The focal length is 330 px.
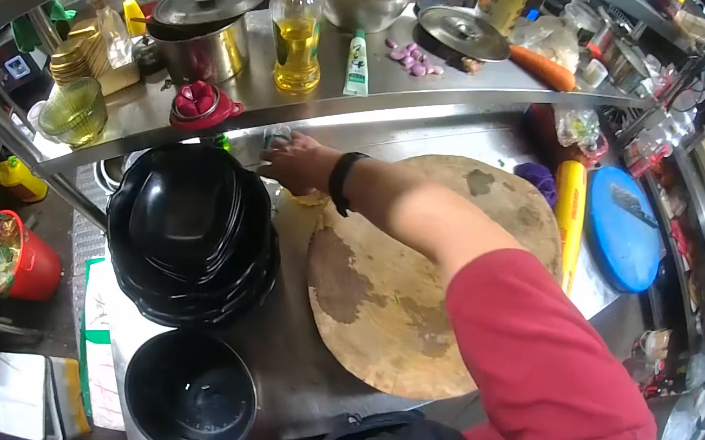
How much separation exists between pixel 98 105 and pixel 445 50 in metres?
0.592

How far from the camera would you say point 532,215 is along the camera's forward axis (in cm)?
60.6

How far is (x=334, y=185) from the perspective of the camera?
1.364 ft

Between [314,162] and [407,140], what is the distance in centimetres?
45.6

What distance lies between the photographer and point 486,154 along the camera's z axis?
87.0 centimetres

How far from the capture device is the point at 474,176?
0.616 m

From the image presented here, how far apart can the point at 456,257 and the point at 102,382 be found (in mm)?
1316

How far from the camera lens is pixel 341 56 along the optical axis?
52.5 centimetres

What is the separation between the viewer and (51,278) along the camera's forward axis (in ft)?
3.646

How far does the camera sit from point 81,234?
4.467ft

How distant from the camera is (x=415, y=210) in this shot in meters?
0.312

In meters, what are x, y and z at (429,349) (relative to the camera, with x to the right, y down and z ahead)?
(0.122, 0.196, 0.471)

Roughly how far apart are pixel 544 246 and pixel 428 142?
0.413 m

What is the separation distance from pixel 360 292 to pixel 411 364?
136mm

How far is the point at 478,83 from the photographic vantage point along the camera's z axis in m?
0.553

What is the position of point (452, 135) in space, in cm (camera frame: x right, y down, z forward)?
(28.5, -23.3, 88.6)

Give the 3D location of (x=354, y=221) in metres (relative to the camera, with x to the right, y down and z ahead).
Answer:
(0.003, 0.003, 0.543)

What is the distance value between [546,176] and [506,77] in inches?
15.06
